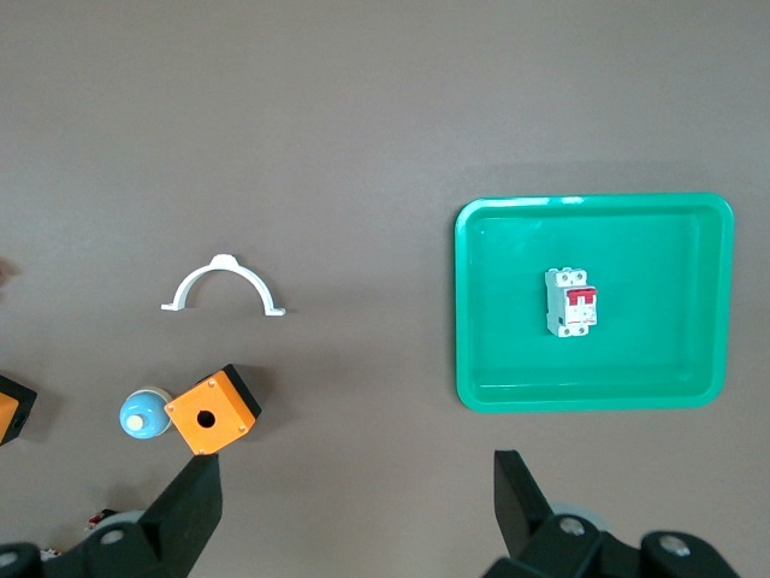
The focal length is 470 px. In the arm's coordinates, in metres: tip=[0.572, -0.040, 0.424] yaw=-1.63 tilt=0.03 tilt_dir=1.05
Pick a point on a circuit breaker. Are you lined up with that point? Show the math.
Circuit breaker: pixel (570, 316)
Spot straight below the gripper: (385, 303)
Error right in the picture ~ 0.211 m
Error up in the picture ~ -0.010 m
Picture right, in the arm's axes = (cos(yaw), sin(yaw)) = (cos(-1.63), sin(-1.63)) = (-0.059, -0.998)
Picture up, in the arm's axes = (-sin(yaw), cos(yaw)) = (0.998, -0.059)
Move = error right * picture right + error up * picture up = 0.211 * (-0.059, -0.998) + (-0.010) * (0.998, -0.059) = (-0.022, -0.210) m
Target = tip + move = (0.572, -0.040) + (-0.022, -0.210) = (0.550, -0.250) m
Distance to move = sqrt((-0.022)**2 + (-0.210)**2) = 0.211 m
Lined up (within 0.02 m)? 0.211 >= 0.02, so no
